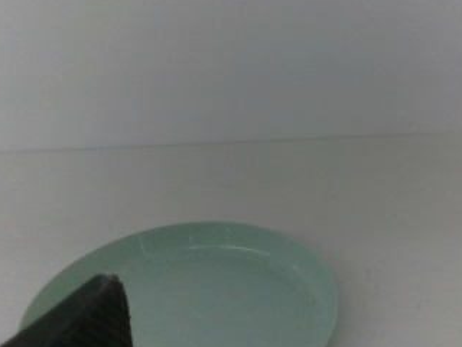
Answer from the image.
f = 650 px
How far ahead of your fingertips is the green bowl near (198, 315), counting only the way the gripper faces?
A) 249 mm
B) 122 mm
-> A)
How far apart sideways are the gripper tips and the green bowl near (198, 315), and in what direction?
A) right by 67 mm
B) left by 67 mm
-> B)
